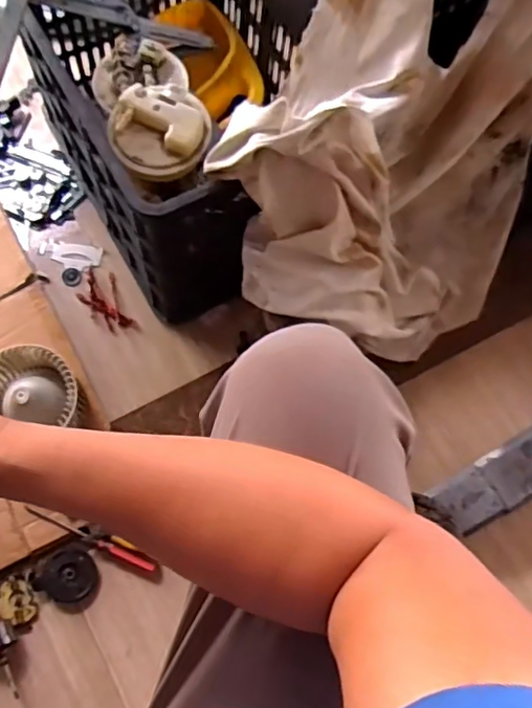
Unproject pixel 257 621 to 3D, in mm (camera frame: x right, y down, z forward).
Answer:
(-6, 179, 384)

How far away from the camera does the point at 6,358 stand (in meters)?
0.789

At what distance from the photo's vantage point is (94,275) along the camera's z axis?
94.0 centimetres

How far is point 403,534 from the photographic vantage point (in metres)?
0.297

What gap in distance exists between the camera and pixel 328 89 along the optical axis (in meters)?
0.787

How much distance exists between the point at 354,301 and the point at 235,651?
1.451ft

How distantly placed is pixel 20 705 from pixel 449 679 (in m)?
0.660

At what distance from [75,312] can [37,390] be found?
6.80 inches

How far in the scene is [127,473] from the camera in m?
0.311

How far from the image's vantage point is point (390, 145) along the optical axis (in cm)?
83.1

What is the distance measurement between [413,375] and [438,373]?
0.129 ft

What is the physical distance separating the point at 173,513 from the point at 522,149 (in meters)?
0.829

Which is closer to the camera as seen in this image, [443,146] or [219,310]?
[443,146]

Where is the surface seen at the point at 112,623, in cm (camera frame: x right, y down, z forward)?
(-19.8, 34.9, 72.6)

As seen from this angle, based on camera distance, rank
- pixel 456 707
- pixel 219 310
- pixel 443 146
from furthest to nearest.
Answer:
1. pixel 219 310
2. pixel 443 146
3. pixel 456 707

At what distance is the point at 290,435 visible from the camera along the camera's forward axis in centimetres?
39.0

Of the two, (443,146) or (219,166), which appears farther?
(443,146)

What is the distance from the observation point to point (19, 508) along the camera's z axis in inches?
30.15

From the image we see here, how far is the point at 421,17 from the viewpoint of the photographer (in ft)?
2.473

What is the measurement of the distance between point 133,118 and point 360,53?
0.902 feet

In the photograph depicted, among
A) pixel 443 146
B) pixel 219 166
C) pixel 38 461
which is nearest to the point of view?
pixel 38 461

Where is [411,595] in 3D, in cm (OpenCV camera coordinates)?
(6.2, 10.5, 25.7)

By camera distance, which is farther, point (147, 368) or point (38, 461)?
point (147, 368)
